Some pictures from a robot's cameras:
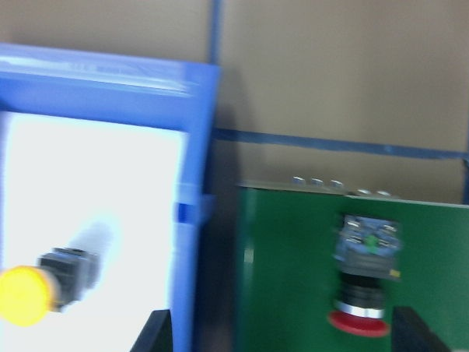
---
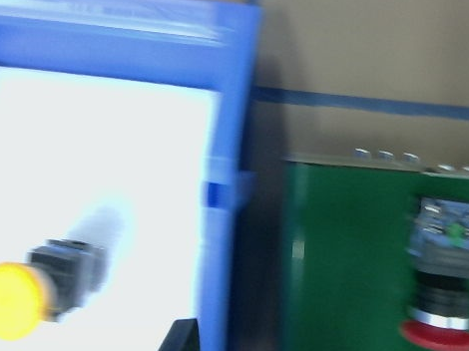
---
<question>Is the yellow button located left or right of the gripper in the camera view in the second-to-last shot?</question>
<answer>left</answer>
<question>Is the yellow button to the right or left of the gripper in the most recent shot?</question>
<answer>left</answer>
